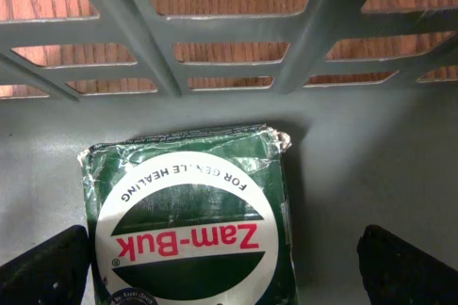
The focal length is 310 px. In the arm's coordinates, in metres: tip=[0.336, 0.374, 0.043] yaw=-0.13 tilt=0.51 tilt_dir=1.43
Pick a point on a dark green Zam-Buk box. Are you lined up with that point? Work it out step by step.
Dark green Zam-Buk box: at (187, 205)
Where the gripper would land: (218, 244)
Gap right in the image ≈ -0.011 m
Gap up in the image ≈ 0.013 m
Image right, in the arm's axes = (cos(yaw), sin(yaw)) = (cos(-0.13), sin(-0.13)) = (0.992, -0.130)
Image up, in the arm's axes = (-sin(yaw), cos(yaw)) = (0.130, 0.992)
Move = gap right × image right + gap up × image up = -0.011 × (0.992, -0.130) + 0.013 × (0.130, 0.992) = (-0.009, 0.014) m
New position = tip + move = (0.336, 0.374) + (-0.009, 0.014) = (0.327, 0.388) m
Distance to move = √((-0.009)² + 0.014²) = 0.017 m
Lined up (within 0.02 m)? 0.017 < 0.02, so yes
